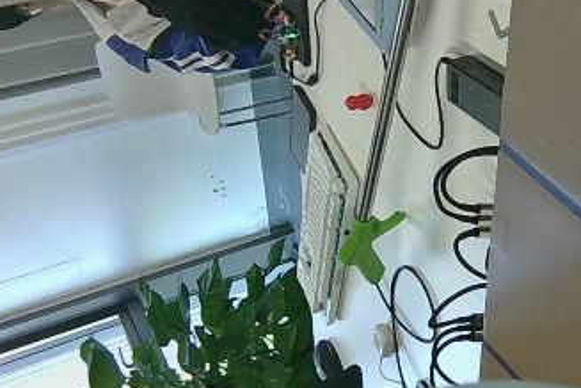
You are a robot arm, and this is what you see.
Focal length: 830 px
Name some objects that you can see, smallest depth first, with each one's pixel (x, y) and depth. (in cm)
- black power adapter: [475, 84], 80.7 cm
- white keyboard: [329, 184], 127.6 cm

